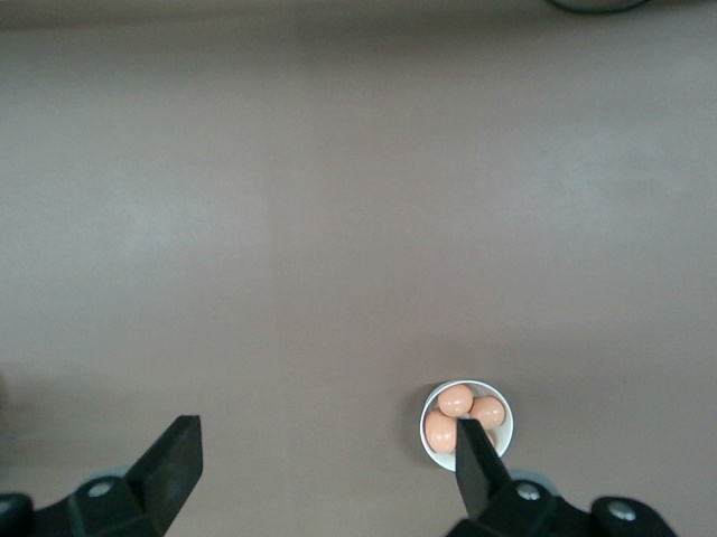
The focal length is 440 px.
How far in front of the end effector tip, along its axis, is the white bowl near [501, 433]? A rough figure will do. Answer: Roughly 14 inches ahead of the tips.
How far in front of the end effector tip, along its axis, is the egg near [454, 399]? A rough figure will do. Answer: Roughly 14 inches ahead of the tips.
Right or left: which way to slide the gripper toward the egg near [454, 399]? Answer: It's right for the egg near [454, 399].
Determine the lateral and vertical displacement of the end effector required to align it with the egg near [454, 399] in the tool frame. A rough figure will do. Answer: Move 5 inches to the right and 6 inches down.
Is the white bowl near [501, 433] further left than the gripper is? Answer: No
